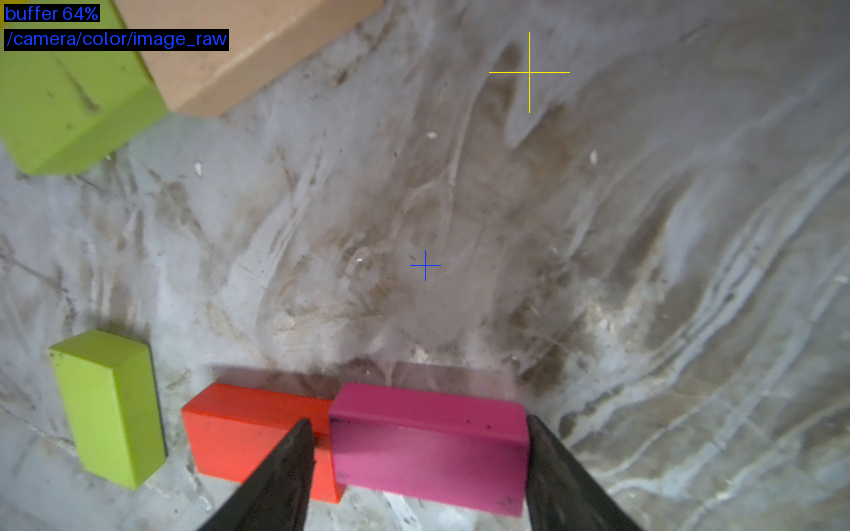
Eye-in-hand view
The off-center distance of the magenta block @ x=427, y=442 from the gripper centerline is 2mm to the right.
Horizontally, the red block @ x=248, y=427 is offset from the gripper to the left.
